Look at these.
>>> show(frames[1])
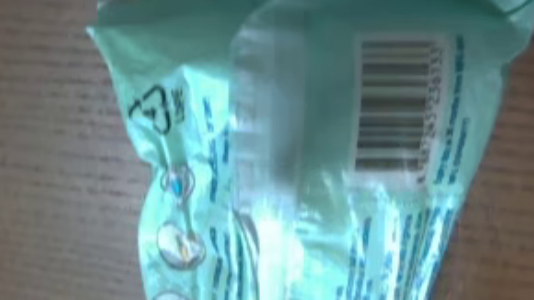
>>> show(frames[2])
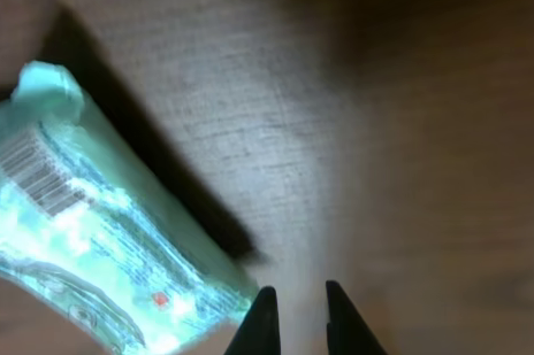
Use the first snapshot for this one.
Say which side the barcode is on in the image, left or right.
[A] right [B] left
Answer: [A]
